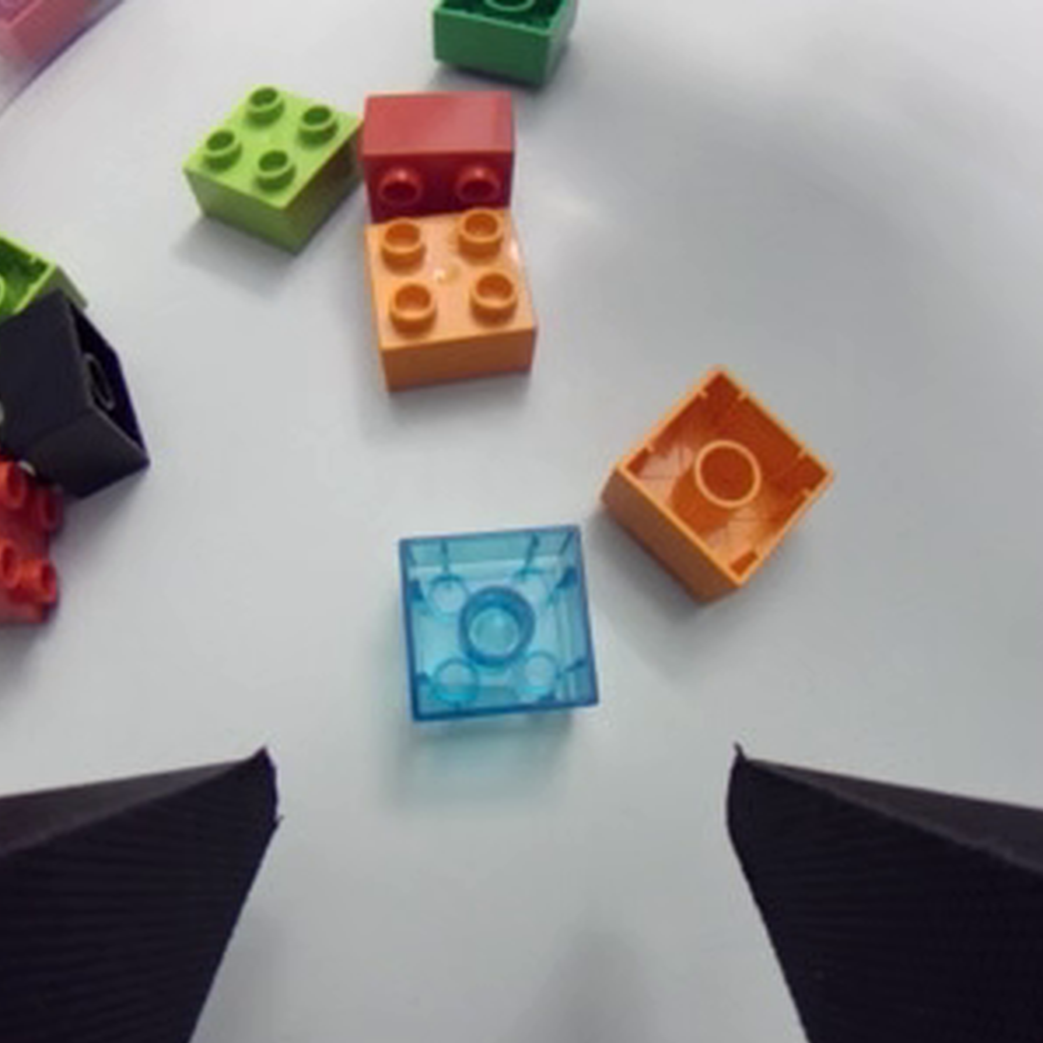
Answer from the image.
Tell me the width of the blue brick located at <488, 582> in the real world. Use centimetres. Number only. 3.1
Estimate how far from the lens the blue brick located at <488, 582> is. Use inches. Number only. 5.5
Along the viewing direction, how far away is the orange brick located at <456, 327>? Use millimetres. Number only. 149
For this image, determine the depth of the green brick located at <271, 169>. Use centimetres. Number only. 15.7
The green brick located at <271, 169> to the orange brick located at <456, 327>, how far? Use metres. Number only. 0.061
